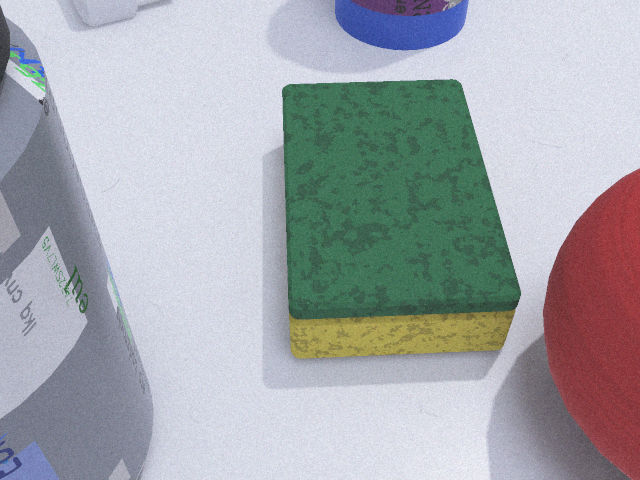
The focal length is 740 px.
Prompt: Tell me the distance from the viewpoint to the sponge @ <391, 223>. Answer in a sentence.
Response: Seen from the camera, the sponge @ <391, 223> lies at a depth of 19.4 centimetres.

Prompt: Answer this for the image: the spot at <337, 244> closer to the camera than the spot at <29, 101>?
Response: no

Prompt: closer one? the spot at <588, 333> / the spot at <588, 171>
Answer in a sentence.
Response: For the spot at <588, 333> versus the spot at <588, 171>, closer to the camera is the spot at <588, 333>.

Prompt: Distance of the spot at <420, 478> from the lens? Answer in a sentence.
Response: Along the camera's viewing axis, the spot at <420, 478> is 17.4 centimetres out.

